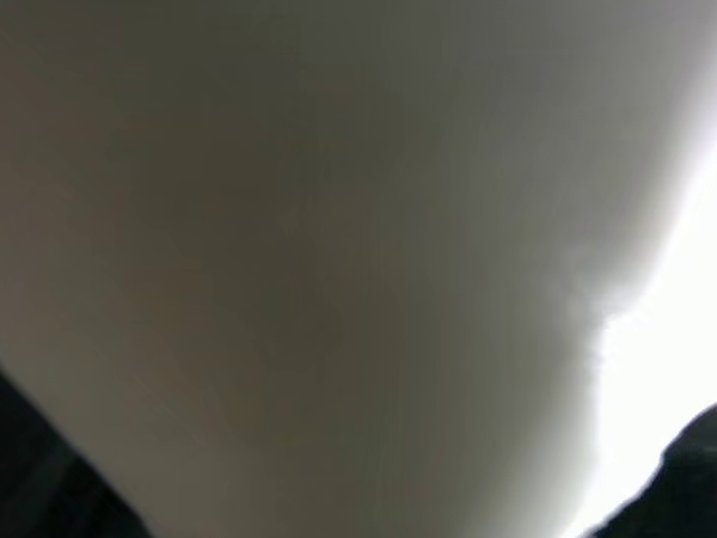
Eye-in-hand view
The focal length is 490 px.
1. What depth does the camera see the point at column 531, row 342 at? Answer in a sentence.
The point at column 531, row 342 is at a depth of 6.4 cm.
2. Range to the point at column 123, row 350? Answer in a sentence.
The point at column 123, row 350 has a depth from the camera of 10.6 cm.
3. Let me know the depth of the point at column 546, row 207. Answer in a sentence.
The camera is separated from the point at column 546, row 207 by 7.7 cm.
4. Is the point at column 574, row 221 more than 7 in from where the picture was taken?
no
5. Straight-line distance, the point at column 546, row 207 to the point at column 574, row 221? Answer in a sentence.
A straight line from the point at column 546, row 207 to the point at column 574, row 221 would be 0.5 cm long.
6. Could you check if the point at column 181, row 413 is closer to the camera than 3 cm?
no
